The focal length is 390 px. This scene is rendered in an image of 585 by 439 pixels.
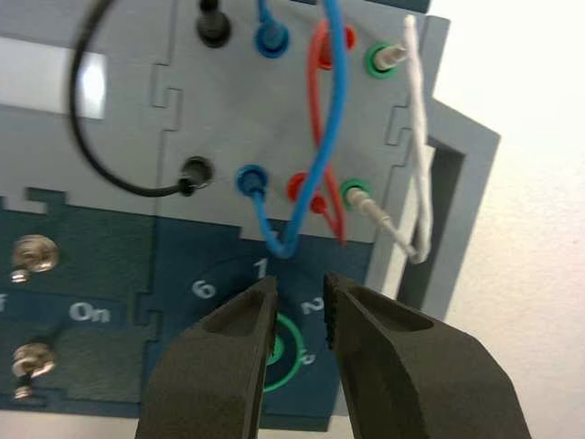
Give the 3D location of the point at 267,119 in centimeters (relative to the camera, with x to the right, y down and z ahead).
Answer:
(-1.1, -4.2, 16.2)

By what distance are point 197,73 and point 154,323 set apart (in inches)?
4.48

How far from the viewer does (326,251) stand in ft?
0.598

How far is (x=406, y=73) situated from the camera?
16.5 cm

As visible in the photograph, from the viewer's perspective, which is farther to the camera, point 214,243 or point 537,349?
point 537,349

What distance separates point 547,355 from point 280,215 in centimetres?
29.1

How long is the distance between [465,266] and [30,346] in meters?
0.279

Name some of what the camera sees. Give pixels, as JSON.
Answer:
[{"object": "blue wire", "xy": [336, 96]}]

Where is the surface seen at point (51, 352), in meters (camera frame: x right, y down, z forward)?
(-0.114, 0.063, 0.177)

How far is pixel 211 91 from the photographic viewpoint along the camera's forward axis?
0.156 metres

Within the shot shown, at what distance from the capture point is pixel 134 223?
6.55 inches

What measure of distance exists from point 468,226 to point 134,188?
0.154m

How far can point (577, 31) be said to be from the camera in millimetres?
258

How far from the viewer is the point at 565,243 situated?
30.1cm

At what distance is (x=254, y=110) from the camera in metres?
0.161

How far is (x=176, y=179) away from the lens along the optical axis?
0.537 feet

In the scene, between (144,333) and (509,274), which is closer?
(144,333)
